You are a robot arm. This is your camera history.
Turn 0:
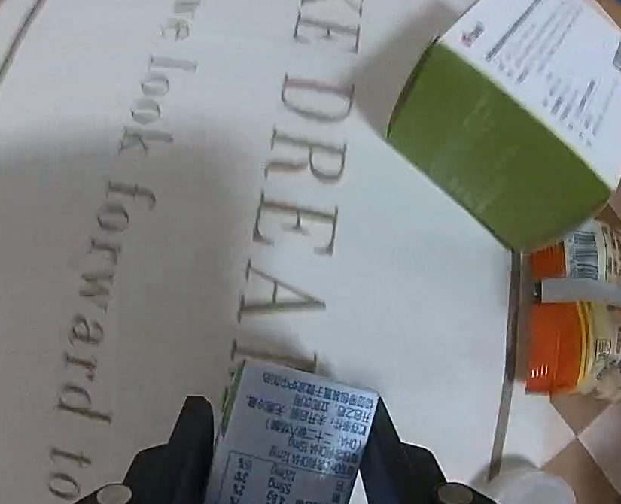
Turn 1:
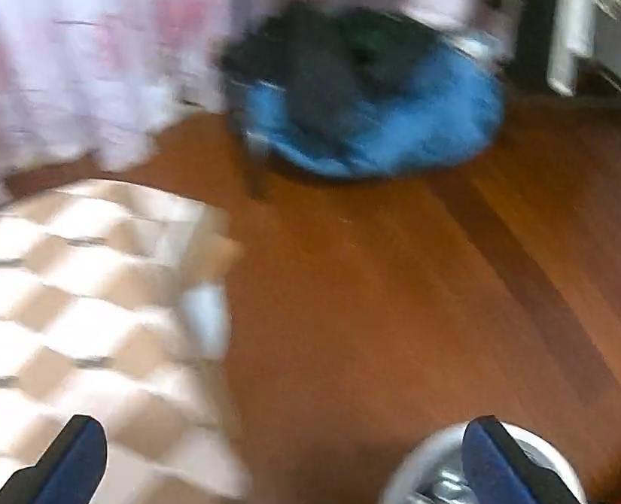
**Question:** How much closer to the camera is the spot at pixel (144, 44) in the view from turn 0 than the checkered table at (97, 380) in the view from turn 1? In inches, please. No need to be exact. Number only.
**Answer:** 5

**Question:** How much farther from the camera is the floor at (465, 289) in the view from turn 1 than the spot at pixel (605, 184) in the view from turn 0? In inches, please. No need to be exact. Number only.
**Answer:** 31

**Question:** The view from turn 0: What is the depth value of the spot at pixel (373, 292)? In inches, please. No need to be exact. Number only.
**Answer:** 6

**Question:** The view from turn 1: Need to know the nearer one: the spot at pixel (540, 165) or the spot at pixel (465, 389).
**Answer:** spot at pixel (465, 389)

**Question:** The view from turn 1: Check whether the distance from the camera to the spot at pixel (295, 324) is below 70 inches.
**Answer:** Yes

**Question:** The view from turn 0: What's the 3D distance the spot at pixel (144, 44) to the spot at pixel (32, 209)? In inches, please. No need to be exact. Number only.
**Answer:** 3

